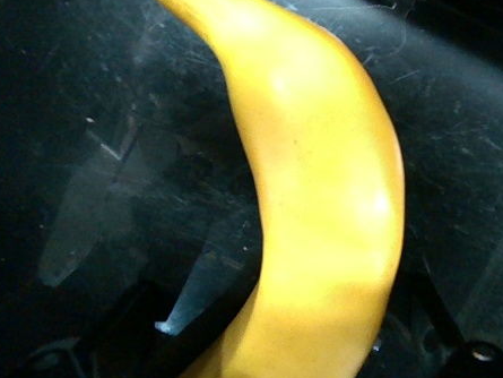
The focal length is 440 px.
Test item: indicate whether the banana seen at 320,142 is located left or right of the gripper. Right
To point directly at the banana seen at 320,142, which way does the arm need to shift in the wrist camera view, upward or downward? Up
